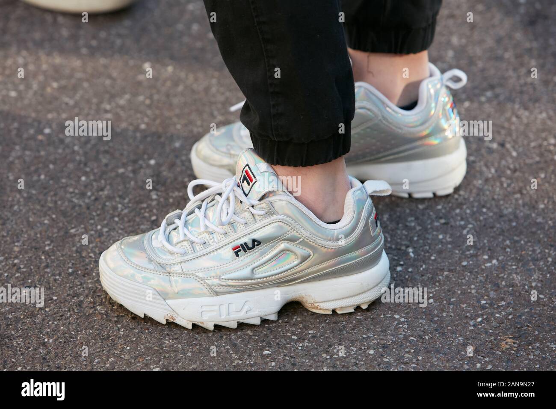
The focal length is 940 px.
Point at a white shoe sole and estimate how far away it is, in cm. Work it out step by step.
Location: (248, 300)
Edge pixels: (114, 300), (381, 293)
Apparent span = sqrt((381 - 114)^2 + (300 - 293)^2) = 267 px
Actual span: about 26.3 cm
Distance from the camera = focal length * actual span / apparent span = 940 * 26.3 / 267 = 92.6 cm
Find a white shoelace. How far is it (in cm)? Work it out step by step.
Location: (204, 222)
Edge pixels: (159, 241), (242, 191)
Apparent span = sqrt((242 - 159)^2 + (241 - 191)^2) = 97 px
Actual span: about 9.4 cm
Distance from the camera = focal length * actual span / apparent span = 940 * 9.4 / 97 = 91.1 cm
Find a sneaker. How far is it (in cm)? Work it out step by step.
Location: (250, 253)
Edge pixels: (101, 271), (383, 240)
Apparent span = sqrt((383 - 101)^2 + (271 - 240)^2) = 284 px
Actual span: about 27.7 cm
Distance from the camera = focal length * actual span / apparent span = 940 * 27.7 / 284 = 91.7 cm
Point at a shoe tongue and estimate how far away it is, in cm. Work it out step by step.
Location: (255, 176)
Edge pixels: (239, 154), (269, 191)
Apparent span = sqrt((269 - 239)^2 + (191 - 154)^2) = 48 px
Actual span: about 4.5 cm
Distance from the camera = focal length * actual span / apparent span = 940 * 4.5 / 48 = 88.1 cm
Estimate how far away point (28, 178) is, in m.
1.152
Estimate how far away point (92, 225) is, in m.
1.069
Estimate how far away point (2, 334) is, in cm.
91.7
